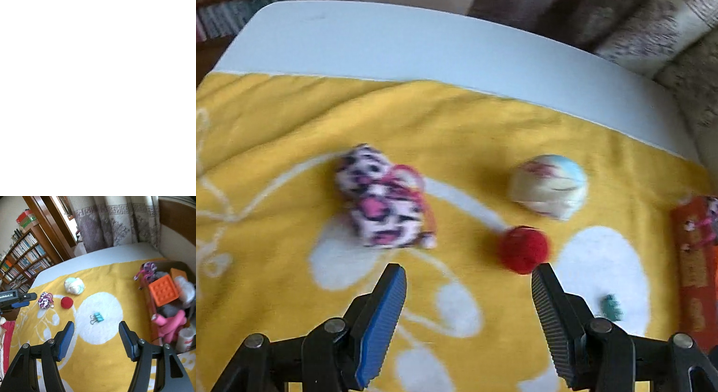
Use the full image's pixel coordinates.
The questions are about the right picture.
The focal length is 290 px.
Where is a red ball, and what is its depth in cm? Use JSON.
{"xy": [523, 249], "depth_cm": 21.2}
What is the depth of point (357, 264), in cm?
20.7
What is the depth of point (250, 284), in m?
0.17
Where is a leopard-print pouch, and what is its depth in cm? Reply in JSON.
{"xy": [385, 209], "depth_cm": 18.9}
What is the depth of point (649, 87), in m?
0.44
